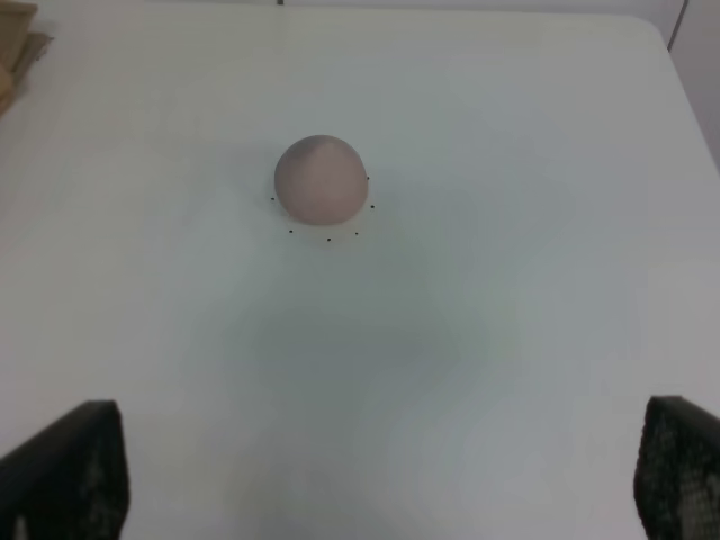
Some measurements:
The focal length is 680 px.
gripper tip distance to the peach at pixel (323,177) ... 36.4 cm.
